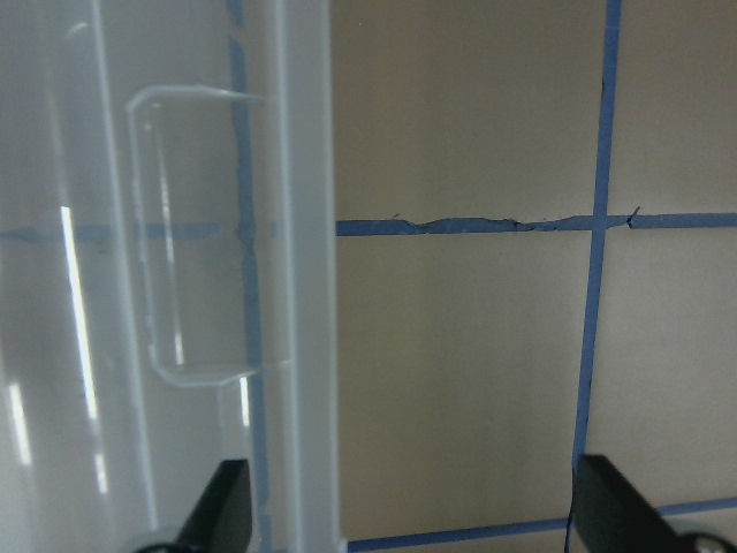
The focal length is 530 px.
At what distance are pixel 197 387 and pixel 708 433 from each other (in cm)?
39.2

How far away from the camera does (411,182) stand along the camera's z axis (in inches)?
13.50

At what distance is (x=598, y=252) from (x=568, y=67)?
0.126 meters

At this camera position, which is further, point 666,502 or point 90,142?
point 666,502

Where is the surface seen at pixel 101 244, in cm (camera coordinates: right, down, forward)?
(-16.7, -1.7, 32.4)

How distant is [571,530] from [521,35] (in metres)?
0.369

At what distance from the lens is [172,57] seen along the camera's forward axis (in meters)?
0.307

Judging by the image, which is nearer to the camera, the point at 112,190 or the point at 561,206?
the point at 112,190

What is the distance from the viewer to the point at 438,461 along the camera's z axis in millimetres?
390

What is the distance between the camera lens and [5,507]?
34.9 centimetres

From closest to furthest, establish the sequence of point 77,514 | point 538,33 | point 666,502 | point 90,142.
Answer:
1. point 90,142
2. point 538,33
3. point 77,514
4. point 666,502

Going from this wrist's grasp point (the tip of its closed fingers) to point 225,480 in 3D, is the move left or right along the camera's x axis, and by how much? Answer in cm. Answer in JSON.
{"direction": "left", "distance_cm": 4.8}

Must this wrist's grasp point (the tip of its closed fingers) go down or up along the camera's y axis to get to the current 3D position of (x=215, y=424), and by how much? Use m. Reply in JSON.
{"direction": "down", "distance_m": 0.042}

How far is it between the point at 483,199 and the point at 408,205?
0.051 m

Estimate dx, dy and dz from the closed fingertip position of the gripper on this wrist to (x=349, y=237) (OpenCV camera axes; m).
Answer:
(-0.028, -0.083, 0.185)

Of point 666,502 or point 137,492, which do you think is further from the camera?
point 666,502

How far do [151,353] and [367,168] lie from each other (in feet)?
0.598

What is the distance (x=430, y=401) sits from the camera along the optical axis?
1.241 feet

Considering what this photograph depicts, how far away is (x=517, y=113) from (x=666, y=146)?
0.110m

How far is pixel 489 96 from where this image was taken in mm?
338

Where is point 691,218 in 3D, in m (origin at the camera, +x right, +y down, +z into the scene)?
(0.225, -0.039, 0.378)

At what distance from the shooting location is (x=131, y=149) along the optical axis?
12.39 inches

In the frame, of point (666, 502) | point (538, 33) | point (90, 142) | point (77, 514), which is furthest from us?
point (666, 502)

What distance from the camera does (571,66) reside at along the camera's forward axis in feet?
1.122

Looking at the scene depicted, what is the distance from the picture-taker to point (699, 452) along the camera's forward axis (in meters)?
0.423

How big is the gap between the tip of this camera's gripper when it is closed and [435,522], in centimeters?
27.5

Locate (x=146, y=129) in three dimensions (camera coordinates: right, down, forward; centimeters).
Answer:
(-13.5, -8.5, 31.4)
